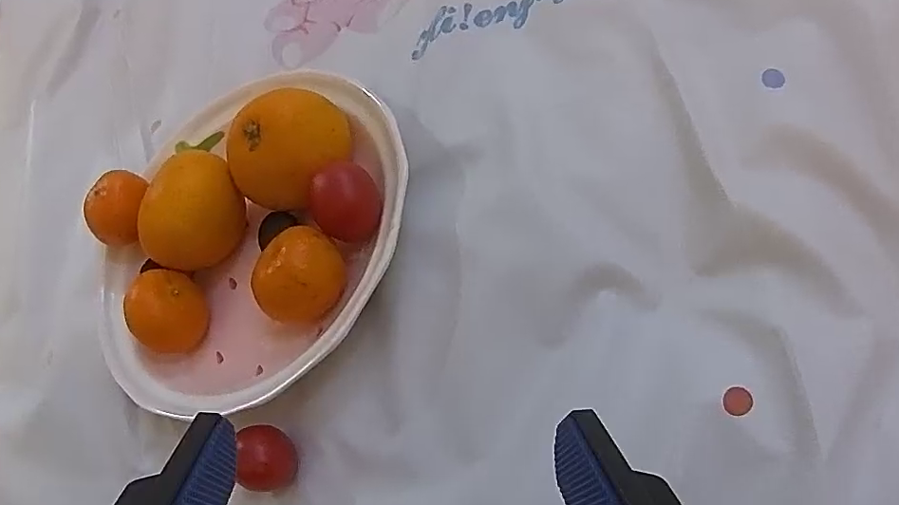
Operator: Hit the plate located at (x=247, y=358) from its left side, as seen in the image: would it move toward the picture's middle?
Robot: yes
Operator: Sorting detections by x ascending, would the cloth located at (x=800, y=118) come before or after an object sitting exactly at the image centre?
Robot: after
